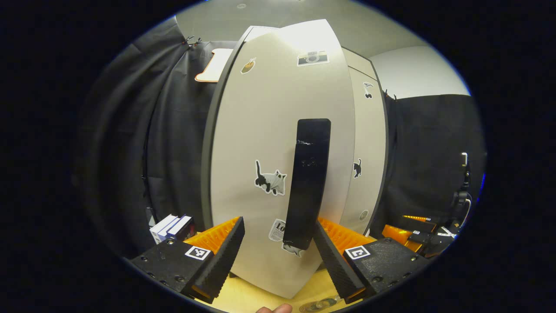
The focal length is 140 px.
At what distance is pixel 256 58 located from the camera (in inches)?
7.98

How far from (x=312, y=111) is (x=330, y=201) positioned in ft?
0.369

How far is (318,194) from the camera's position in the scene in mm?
117

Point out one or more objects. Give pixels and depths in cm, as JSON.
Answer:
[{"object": "cat sticker", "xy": [270, 179], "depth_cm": 17.4}]

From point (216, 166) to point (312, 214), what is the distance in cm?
19.1

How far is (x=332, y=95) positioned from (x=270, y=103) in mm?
85

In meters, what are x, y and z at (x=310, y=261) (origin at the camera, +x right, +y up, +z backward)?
(0.044, -0.156, -0.132)

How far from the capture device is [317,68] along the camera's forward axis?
0.460ft

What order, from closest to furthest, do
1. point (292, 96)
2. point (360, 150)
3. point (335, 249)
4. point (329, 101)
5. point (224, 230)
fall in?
1. point (335, 249)
2. point (224, 230)
3. point (329, 101)
4. point (292, 96)
5. point (360, 150)

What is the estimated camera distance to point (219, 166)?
0.231 m

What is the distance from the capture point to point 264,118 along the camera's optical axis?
18.3cm

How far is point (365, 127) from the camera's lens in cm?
32.3

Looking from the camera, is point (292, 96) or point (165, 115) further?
point (165, 115)

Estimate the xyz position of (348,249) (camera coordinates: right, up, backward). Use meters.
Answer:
(0.047, -0.069, -0.065)

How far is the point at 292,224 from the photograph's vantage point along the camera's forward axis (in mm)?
130

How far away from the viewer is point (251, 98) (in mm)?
198

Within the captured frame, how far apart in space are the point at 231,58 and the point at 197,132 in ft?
1.396

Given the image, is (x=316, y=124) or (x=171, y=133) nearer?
(x=316, y=124)
